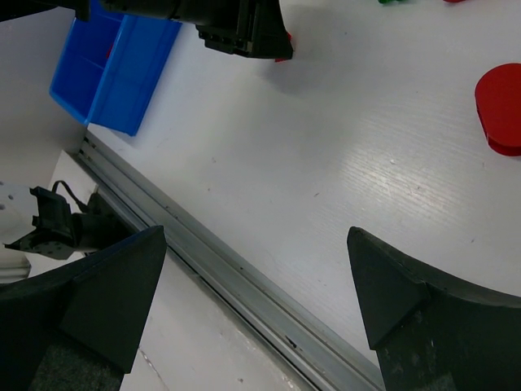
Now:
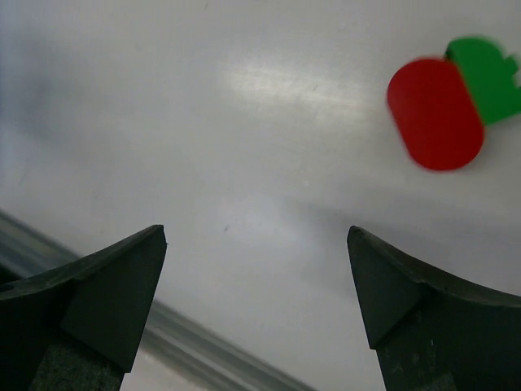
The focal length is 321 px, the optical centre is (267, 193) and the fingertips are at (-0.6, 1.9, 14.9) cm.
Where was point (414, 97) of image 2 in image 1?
[497, 92]
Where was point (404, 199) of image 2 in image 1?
[481, 180]
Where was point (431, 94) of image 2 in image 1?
[511, 89]
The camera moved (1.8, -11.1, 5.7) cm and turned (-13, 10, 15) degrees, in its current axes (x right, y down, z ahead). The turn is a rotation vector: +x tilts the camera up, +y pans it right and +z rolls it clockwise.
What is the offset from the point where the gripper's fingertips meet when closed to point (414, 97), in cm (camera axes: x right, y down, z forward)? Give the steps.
Match in image 1: (497, 92)
Lens distortion: small
Corrected for the turn = (497, 92) rotated by (13, -10, -15) degrees = (400, -33)
Disparity in y = -33 - 97 = -130 px
Pixels from centre = -33 - 193 = -226 px
Depth = (focal length * move down - pixels from centre * move ahead) / disparity = (321 * (-11.1) - (-226) * 5.7) / (-130) = (-3563.1 - (-1288.2)) / (-130) = -2274.9 / (-130) = 17.5 cm
Right of the camera = (x - centre x) * depth / focal length = (414 - 267) * 17.5 / 321 = 8.0 cm
Down from the camera = (y - centre y) * depth / focal length = (97 - 193) * 17.5 / 321 = -5.2 cm
From the fingertips = (right, down, depth) - fingertips = (8.0, -5.2, 17.5) - (-0.6, 1.9, 14.9) = (8.6, -7.1, 2.6) cm
Between the fingers? no
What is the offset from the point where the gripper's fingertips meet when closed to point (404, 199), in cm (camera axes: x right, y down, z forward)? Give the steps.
Match in image 1: (481, 180)
Lens distortion: small
Corrected for the turn = (481, 180) rotated by (13, -10, -15) degrees = (398, 64)
Disparity in y = 64 - 199 = -135 px
Pixels from centre = 64 - 193 = -129 px
Depth = (focal length * move down - pixels from centre * move ahead) / disparity = (321 * (-11.1) - (-129) * 5.7) / (-135) = (-3563.1 - (-735.3)) / (-135) = -2827.8 / (-135) = 20.9 cm
Right of the camera = (x - centre x) * depth / focal length = (404 - 267) * 20.9 / 321 = 8.9 cm
Down from the camera = (y - centre y) * depth / focal length = (199 - 193) * 20.9 / 321 = 0.4 cm
From the fingertips = (right, down, depth) - fingertips = (8.9, 0.4, 20.9) - (-0.6, 1.9, 14.9) = (9.5, -1.5, 6.0) cm
Between the fingers? no
